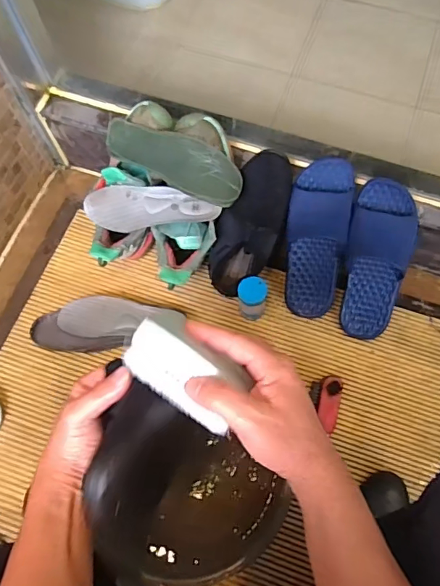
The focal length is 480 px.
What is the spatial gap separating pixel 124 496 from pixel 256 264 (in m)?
0.547

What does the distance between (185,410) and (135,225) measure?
0.483m

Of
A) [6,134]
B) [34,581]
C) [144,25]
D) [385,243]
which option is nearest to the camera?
[34,581]

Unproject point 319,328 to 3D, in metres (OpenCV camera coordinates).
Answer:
(0.183, 0.066, 0.857)

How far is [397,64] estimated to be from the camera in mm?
1149

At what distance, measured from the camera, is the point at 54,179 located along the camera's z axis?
105.1 cm

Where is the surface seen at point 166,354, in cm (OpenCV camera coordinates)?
(-4.3, 5.1, 39.9)

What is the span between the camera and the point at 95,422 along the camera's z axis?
43.8 cm

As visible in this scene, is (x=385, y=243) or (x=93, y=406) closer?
(x=93, y=406)

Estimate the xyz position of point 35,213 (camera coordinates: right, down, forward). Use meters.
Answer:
(-0.375, -0.162, 1.008)

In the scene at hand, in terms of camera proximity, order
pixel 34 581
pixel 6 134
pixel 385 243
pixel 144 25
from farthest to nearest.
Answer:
pixel 144 25
pixel 6 134
pixel 385 243
pixel 34 581

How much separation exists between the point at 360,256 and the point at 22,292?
0.645 metres

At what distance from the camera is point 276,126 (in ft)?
3.597

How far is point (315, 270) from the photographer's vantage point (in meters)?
0.838

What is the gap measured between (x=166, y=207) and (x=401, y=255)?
400mm

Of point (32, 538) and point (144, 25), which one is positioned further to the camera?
point (144, 25)

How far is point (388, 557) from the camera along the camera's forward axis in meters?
0.340

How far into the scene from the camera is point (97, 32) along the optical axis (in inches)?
47.05

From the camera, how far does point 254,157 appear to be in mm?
822

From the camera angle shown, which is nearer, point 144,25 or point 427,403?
point 427,403

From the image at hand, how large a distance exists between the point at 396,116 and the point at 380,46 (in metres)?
0.241

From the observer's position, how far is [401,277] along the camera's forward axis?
78.9cm

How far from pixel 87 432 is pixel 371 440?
0.527 meters
